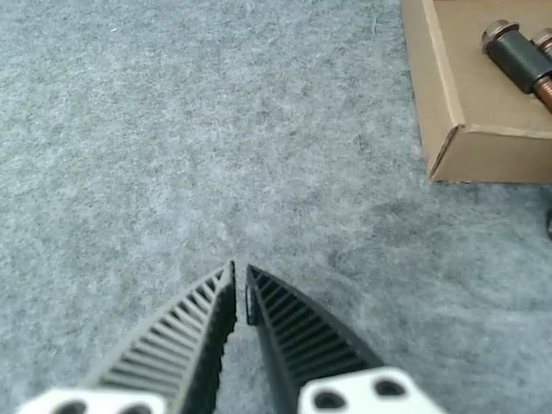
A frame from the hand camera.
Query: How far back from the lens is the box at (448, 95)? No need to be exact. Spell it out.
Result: One hundred eighty millimetres.
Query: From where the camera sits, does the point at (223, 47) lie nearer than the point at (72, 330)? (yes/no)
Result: No.
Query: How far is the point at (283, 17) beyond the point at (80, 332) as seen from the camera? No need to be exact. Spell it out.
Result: Ninety-seven millimetres.
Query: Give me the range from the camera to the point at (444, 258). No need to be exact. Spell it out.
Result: One hundred eighty-six millimetres.
